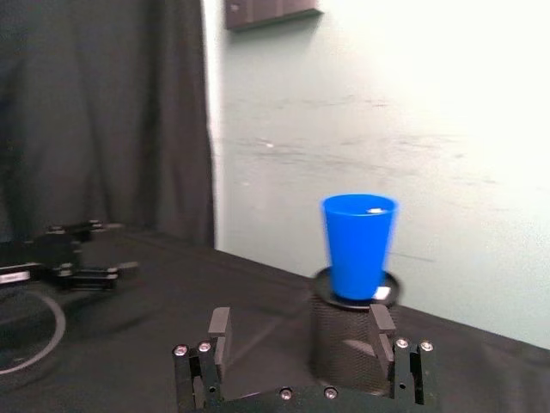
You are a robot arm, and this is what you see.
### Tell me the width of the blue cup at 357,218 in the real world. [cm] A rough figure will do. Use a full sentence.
The width across the blue cup at 357,218 works out to 5cm.

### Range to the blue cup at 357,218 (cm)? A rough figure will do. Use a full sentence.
The distance from the camera to the blue cup at 357,218 is 26cm.

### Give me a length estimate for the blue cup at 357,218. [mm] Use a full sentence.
In real life, the blue cup at 357,218 is about 96mm long.

